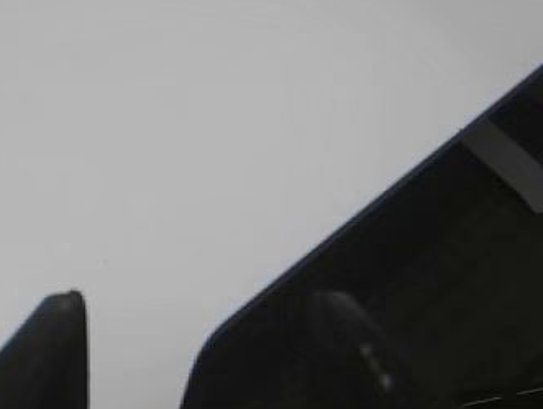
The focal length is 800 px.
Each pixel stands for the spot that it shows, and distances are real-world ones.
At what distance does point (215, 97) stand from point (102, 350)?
0.13 metres

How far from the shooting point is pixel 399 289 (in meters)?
1.09

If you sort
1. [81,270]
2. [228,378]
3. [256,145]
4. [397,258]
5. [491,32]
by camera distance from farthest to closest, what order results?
[397,258] → [228,378] → [491,32] → [256,145] → [81,270]

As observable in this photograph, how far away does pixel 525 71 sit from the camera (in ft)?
1.36

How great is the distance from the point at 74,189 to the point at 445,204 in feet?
2.77

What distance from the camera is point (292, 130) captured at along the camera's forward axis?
389 mm

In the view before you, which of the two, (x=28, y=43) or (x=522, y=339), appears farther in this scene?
(x=522, y=339)

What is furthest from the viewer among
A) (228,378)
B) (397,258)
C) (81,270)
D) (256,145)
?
(397,258)

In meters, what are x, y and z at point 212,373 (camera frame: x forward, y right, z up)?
(0.345, -0.025, -0.070)

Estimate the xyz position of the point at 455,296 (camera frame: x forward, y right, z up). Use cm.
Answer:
(109.4, 23.3, -11.6)

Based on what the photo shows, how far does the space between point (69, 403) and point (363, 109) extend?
0.31m

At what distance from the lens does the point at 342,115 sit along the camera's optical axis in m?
0.40

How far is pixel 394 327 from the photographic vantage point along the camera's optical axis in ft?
3.50

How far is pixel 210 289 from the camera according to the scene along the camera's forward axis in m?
0.35

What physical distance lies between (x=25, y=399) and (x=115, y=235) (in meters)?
0.27

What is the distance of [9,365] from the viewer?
0.305 feet

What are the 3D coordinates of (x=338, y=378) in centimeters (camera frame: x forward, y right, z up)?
(10.0, 0.8, -2.1)

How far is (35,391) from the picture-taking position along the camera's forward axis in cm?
8.8

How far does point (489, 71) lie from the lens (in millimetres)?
414

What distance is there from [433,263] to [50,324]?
1.03 metres

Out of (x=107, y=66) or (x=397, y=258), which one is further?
(x=397, y=258)

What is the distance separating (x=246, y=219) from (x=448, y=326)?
29.99 inches

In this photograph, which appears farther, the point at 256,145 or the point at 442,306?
the point at 442,306
